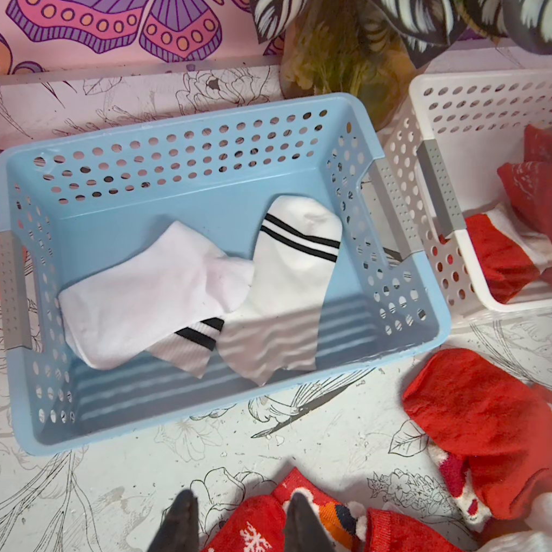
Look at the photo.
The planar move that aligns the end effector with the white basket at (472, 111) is 23.1 cm right and 8.7 cm up.
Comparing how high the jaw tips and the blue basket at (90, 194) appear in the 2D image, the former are lower.
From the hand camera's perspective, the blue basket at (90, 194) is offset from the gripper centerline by 2.3 cm up.
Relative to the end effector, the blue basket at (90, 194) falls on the left.
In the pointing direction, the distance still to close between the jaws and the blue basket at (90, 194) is 27.6 cm.
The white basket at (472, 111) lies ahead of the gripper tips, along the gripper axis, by 34.8 cm.
